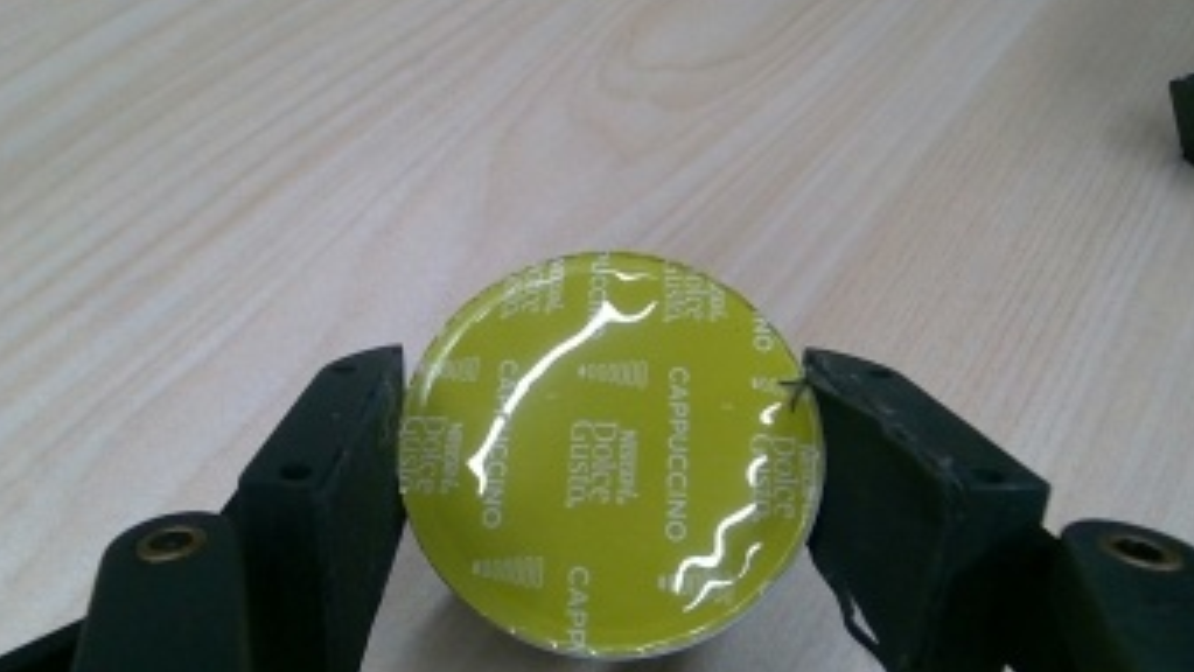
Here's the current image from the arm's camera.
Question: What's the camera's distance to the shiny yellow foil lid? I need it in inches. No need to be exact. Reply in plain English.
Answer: Maybe 3 inches.

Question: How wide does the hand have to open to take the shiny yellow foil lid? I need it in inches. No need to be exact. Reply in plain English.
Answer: I'd say 2 inches.

